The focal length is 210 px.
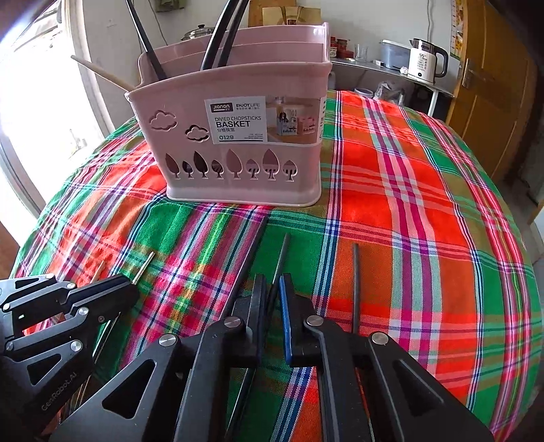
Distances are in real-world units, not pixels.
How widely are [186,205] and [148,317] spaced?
0.099 meters

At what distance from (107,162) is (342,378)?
0.378 meters

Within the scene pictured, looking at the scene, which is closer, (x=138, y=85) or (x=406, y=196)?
(x=138, y=85)

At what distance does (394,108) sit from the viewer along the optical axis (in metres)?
0.321

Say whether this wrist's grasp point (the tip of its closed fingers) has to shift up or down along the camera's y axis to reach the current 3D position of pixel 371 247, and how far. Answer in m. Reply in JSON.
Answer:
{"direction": "up", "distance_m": 0.023}

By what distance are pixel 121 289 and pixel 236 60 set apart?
0.179 meters

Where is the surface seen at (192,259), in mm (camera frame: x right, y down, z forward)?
(-56, 22, 141)

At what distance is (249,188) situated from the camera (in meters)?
0.165

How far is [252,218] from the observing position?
0.159 metres

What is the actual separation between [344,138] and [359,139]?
0.021 metres

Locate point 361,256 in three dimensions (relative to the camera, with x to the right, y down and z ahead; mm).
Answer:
(62, 20, 133)

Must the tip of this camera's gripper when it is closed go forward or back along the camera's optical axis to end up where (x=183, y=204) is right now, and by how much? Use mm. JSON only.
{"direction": "forward", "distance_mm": 43}

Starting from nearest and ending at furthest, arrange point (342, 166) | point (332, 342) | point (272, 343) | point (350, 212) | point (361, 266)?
point (332, 342)
point (272, 343)
point (361, 266)
point (350, 212)
point (342, 166)

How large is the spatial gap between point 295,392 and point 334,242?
0.101 meters

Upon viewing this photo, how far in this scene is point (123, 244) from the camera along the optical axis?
0.499ft

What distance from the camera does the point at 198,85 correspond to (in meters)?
0.099

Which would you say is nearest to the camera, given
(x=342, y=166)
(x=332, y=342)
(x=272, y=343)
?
(x=332, y=342)

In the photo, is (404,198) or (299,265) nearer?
(299,265)

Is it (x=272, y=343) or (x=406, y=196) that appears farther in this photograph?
(x=406, y=196)

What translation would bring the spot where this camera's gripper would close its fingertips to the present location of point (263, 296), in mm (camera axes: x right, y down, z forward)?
(-5, -4, -33)

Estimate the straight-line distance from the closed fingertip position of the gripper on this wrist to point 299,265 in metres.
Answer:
0.022

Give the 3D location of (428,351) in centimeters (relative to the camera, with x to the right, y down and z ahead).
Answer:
(10.0, 7.8, 8.6)

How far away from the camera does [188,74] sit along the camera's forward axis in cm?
9.2

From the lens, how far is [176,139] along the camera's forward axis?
13.5 cm

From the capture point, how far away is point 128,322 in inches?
4.41

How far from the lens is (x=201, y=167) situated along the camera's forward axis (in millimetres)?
157

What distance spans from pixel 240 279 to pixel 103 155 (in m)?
0.354
